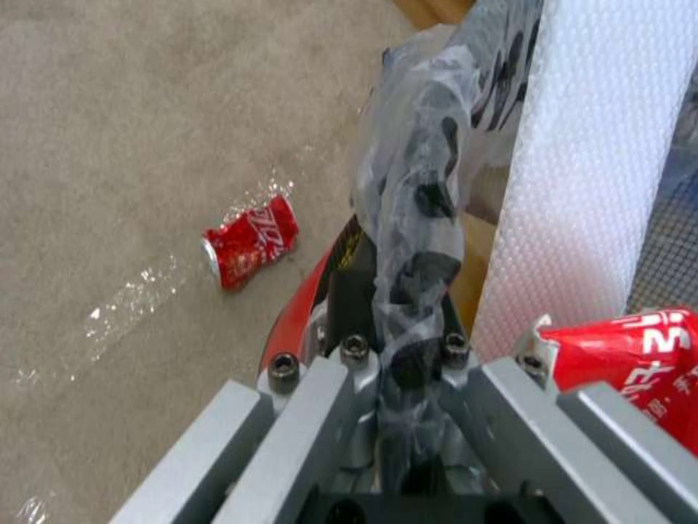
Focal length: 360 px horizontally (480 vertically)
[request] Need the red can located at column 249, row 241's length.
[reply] 4.7 inches
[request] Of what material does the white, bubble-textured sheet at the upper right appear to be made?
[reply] It appears to be made of plastic.
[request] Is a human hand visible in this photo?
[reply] No, there is no human hand visible in this photo.
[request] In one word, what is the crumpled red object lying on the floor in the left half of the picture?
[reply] Can
